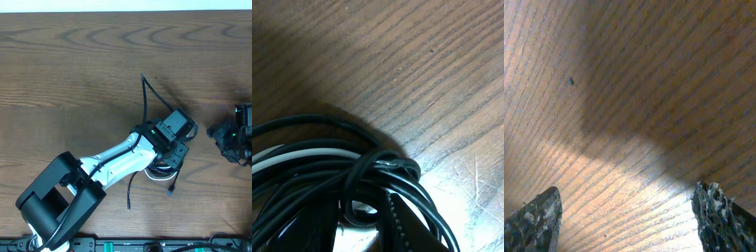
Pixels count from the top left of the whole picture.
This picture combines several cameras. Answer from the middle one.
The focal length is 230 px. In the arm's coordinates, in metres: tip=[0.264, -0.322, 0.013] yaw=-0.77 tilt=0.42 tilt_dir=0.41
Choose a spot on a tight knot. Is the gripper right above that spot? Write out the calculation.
Tight knot: pixel (376, 164)
Where the gripper would land: (352, 199)
Offset right in the image ≈ 0.012 m
Offset up in the image ≈ 0.015 m
Image right, in the arm's axes = (cos(yaw), sin(yaw)) = (cos(-0.77), sin(-0.77)) = (0.718, -0.696)
Image up, in the arm's axes = (-sin(yaw), cos(yaw)) = (0.696, 0.718)
Move = offset right · image right + offset up · image up = 0.012 · (0.718, -0.696) + 0.015 · (0.696, 0.718) = (0.019, 0.002) m
Target = tip + move = (0.264, -0.322) + (0.019, 0.002) = (0.283, -0.320) m
Distance to move = √(0.019² + 0.002²) = 0.019 m
Lined up (within 0.02 m)? 0.019 < 0.02, so yes
